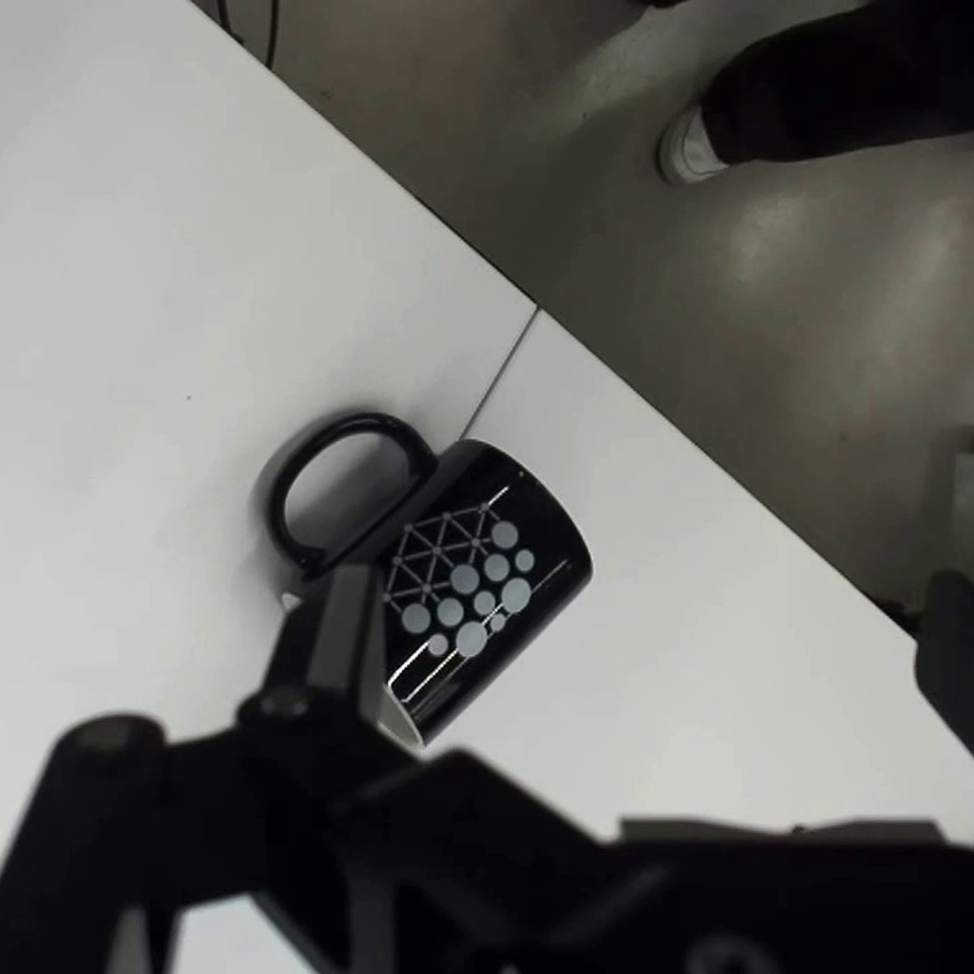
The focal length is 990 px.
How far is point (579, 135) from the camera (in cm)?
134.0
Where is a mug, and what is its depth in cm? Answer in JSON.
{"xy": [479, 552], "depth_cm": 36.6}
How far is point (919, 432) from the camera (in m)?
1.799
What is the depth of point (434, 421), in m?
0.441
